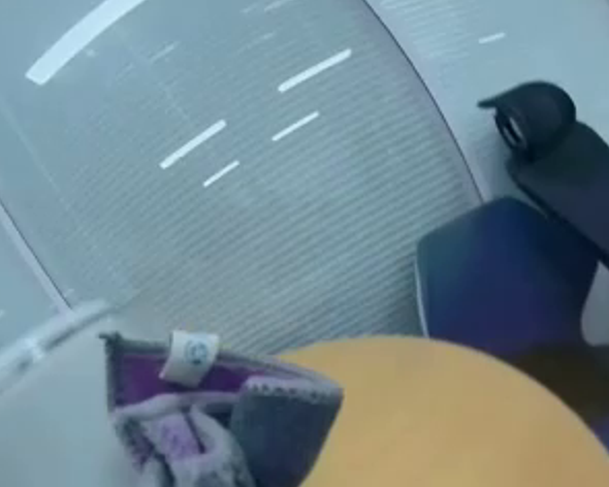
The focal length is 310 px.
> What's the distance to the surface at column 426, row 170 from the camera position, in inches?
I'd say 31.5 in.
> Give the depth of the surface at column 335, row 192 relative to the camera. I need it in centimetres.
77.4 cm, roughly.
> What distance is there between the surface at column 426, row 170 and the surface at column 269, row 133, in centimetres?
It comes to 38.0 cm.
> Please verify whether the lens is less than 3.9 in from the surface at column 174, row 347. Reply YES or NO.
YES.
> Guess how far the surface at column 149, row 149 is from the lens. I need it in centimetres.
It's roughly 72.0 cm from the lens.
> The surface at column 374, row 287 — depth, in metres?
0.787 m from the camera.
